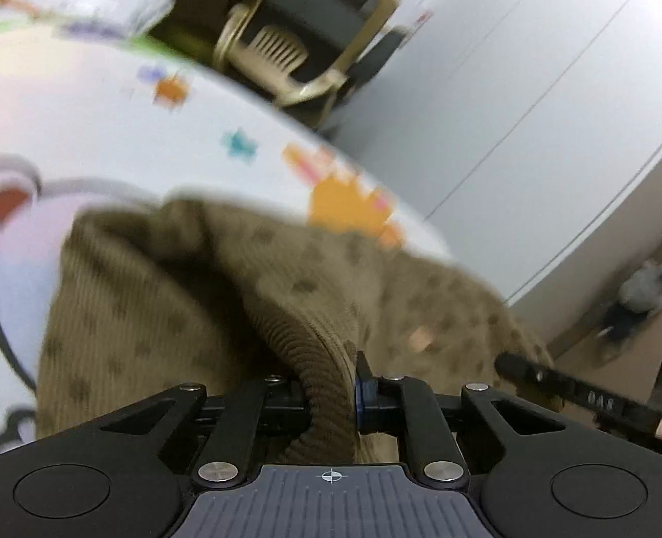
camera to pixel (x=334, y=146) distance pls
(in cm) 158.7 cm
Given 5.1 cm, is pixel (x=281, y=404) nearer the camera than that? no
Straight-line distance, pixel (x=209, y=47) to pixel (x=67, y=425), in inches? 59.7 in
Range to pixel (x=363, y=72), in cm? 103.7 cm
